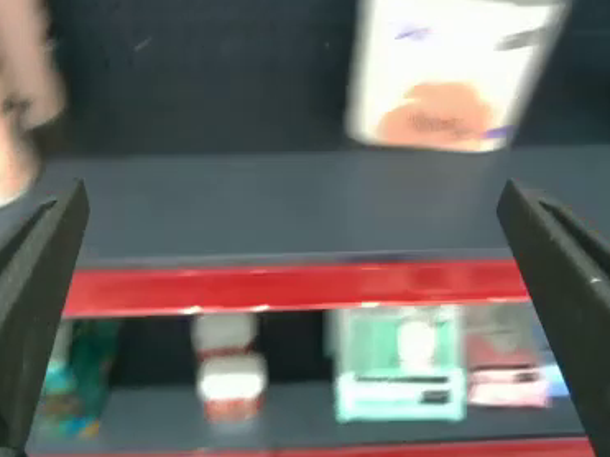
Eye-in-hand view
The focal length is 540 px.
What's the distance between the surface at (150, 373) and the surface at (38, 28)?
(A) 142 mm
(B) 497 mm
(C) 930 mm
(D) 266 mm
B
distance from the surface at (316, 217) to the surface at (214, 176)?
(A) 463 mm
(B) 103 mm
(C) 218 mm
B
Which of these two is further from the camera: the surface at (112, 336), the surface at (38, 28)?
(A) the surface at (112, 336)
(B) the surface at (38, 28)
A
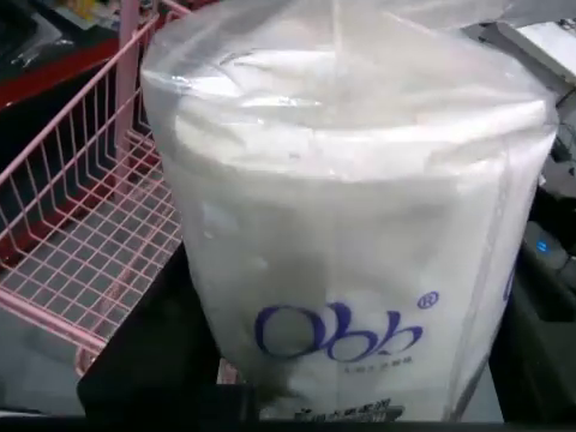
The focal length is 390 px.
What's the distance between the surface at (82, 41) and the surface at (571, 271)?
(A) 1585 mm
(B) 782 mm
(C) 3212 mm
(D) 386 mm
A
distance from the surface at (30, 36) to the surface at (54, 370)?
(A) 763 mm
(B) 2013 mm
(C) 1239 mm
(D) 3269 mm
A
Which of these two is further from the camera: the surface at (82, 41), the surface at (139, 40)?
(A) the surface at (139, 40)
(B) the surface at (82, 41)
B
